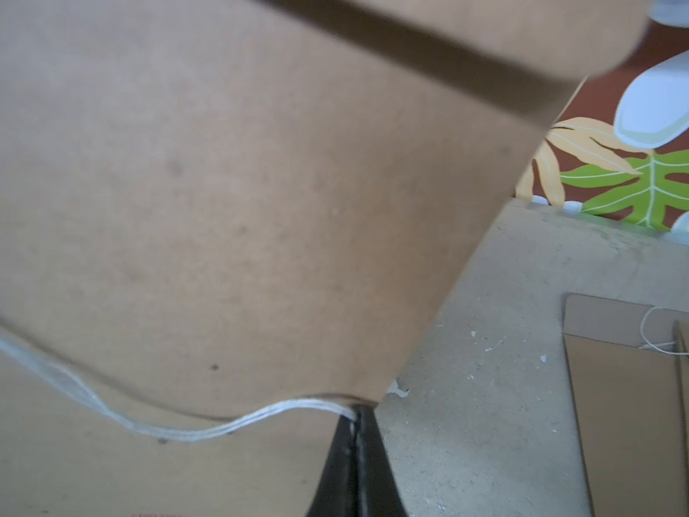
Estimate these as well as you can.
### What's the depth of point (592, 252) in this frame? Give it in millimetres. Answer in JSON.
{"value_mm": 374}

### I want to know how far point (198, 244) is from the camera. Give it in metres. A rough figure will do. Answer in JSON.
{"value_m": 0.06}

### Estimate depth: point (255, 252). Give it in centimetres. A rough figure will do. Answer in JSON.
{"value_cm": 6}

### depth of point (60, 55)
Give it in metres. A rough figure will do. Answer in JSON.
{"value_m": 0.05}

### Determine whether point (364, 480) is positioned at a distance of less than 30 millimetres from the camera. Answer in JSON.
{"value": false}

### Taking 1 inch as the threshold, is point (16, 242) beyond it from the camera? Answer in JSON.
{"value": true}

